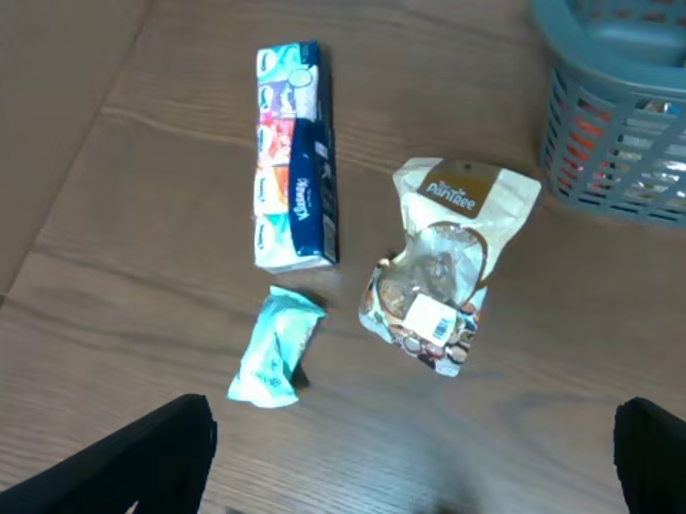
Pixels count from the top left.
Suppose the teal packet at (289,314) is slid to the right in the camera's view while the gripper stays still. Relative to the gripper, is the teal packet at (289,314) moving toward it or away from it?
toward it
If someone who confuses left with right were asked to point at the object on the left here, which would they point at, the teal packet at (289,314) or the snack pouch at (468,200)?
the snack pouch
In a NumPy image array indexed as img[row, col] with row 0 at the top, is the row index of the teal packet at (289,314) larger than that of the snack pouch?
yes
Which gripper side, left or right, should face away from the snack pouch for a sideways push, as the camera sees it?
left
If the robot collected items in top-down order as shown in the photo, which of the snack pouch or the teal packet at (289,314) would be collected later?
the teal packet
